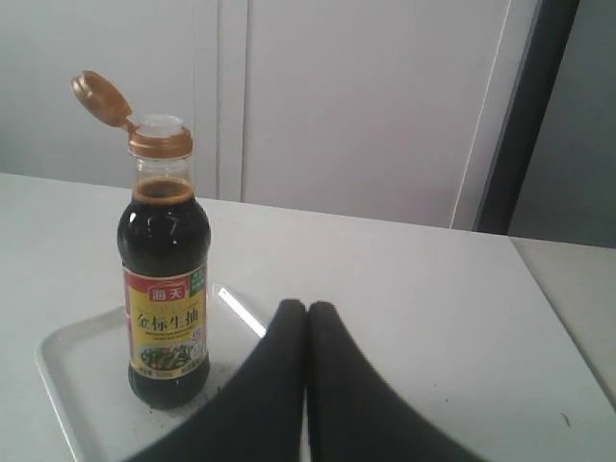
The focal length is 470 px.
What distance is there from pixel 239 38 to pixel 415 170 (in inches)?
19.10

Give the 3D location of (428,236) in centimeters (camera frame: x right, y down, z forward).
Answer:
(18.5, 4.0, 72.4)

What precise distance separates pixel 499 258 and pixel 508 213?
0.403 metres

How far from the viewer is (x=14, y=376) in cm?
41.8

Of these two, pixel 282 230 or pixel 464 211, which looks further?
pixel 464 211

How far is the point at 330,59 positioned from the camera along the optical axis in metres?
1.010

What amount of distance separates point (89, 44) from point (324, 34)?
1.775ft

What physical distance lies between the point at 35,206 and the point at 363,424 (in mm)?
773

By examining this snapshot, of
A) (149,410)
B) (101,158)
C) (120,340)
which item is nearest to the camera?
(149,410)

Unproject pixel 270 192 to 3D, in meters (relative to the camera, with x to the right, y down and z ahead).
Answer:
(-0.090, -0.042, 1.175)

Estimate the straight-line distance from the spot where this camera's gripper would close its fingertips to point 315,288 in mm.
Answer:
460

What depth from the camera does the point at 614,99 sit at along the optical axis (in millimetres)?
830

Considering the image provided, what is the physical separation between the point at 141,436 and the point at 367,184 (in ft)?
2.687

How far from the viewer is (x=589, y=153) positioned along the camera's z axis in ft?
2.923

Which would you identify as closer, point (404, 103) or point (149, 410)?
point (149, 410)

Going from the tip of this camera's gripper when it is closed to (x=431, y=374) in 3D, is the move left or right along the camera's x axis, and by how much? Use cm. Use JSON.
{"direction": "right", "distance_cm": 12.0}

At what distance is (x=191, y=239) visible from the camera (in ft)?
1.108

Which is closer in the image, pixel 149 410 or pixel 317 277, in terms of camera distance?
pixel 149 410

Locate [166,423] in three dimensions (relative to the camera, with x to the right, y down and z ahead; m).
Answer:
(-0.113, 0.172, 0.385)

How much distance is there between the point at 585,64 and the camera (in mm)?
858

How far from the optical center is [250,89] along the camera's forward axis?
1.072 m

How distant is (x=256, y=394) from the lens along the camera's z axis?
0.247 ft

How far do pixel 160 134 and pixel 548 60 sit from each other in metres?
0.828

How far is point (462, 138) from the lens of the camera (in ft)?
3.353

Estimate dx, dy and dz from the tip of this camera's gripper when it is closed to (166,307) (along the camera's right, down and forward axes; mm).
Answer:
(-103, 40, 230)

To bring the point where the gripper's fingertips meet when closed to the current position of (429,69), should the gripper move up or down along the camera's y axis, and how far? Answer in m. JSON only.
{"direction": "up", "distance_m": 0.320}

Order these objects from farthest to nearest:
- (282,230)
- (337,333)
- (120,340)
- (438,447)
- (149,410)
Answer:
(282,230)
(120,340)
(149,410)
(337,333)
(438,447)
